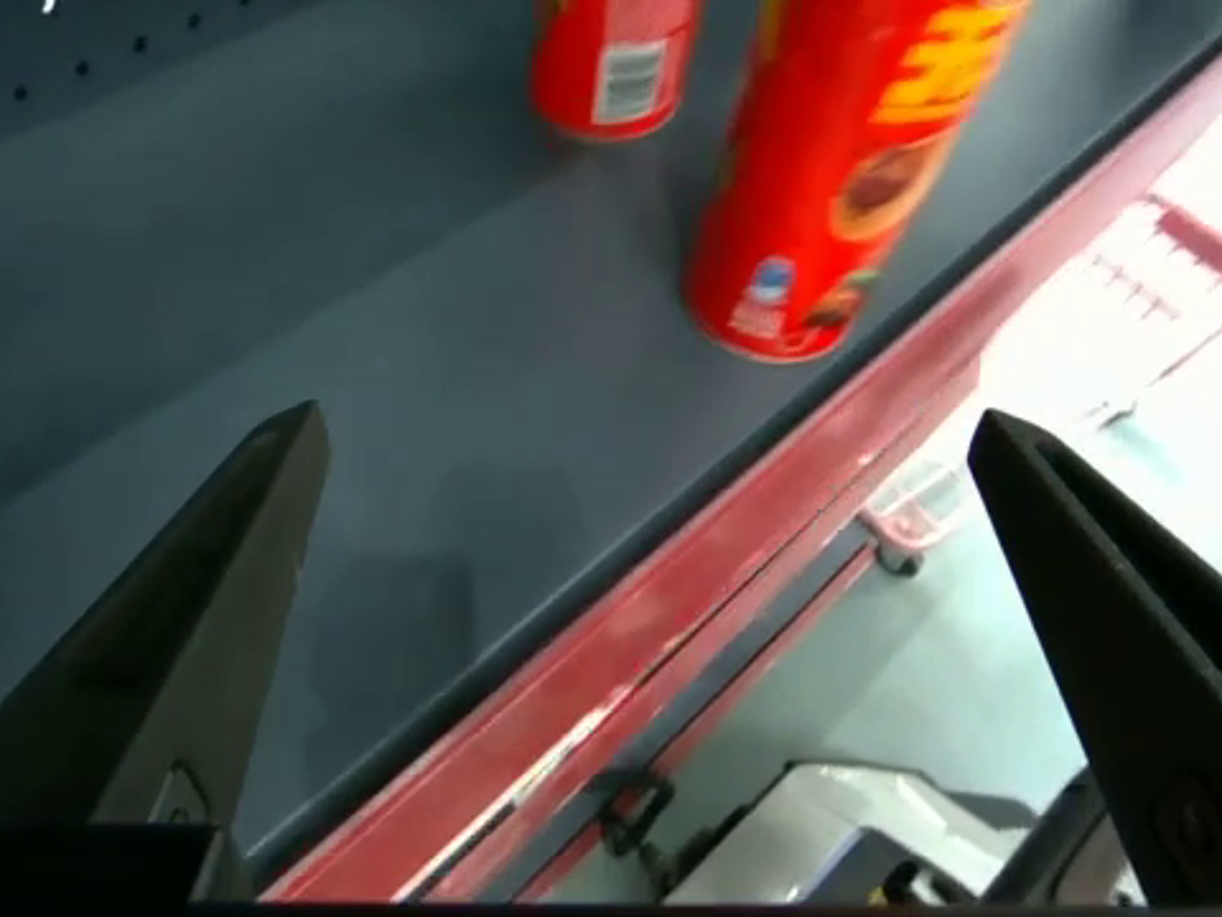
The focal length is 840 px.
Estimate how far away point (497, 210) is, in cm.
33.4
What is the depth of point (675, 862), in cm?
104.6
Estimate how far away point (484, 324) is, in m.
0.306
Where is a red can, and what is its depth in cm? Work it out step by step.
Position in the image: (612, 47)
Edges: (533, 70), (683, 70)
Apparent size = 683 - 533 = 150 px
True size: about 6.3 cm
Depth = focal length * true size / apparent size = 840 * 6.3 / 150 = 35.3 cm
